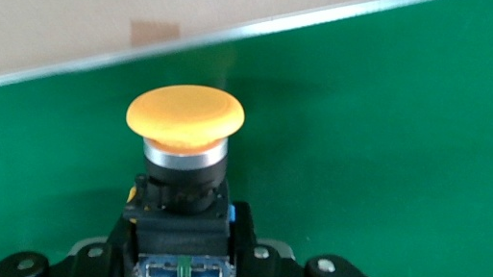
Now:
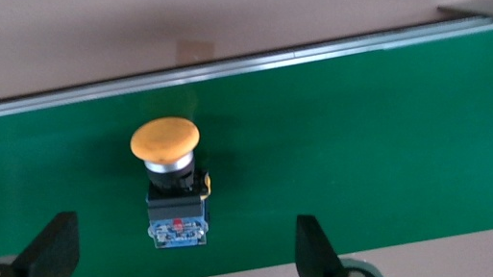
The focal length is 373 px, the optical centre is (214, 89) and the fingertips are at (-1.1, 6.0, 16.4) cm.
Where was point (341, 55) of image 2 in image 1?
[334, 19]
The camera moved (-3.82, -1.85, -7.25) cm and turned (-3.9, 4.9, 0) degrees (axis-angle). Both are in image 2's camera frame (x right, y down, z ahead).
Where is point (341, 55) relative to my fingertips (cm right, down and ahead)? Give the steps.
Same point in image 1: (334, 19)
Lens distortion: small
Corrected for the turn = (334, 19) rotated by (3.9, -4.9, 0) degrees = (301, -6)
Disparity in y = -6 − 55 = -61 px
Pixels from centre = -6 − 89 = -95 px
Depth = (focal length × move down − pixels from centre × move ahead) ÷ disparity = (373 × (-1.85) − (-95) × (-7.25)) ÷ (-61) = (-690.05 − 688.75) ÷ (-61) = -1378.8 ÷ (-61) = 22.6 cm
Right of the camera = (x − centre x) × depth ÷ focal length = (341 − 214) × 22.6 ÷ 373 = 7.7 cm
Down from the camera = (y − centre y) × depth ÷ focal length = (55 − 89) × 22.6 ÷ 373 = -2.1 cm
From the fingertips = (right, down, depth) − fingertips = (7.7, -2.1, 22.6) − (-1.1, 6.0, 16.4) = (8.8, -8.1, 6.2) cm
Between the fingers? no
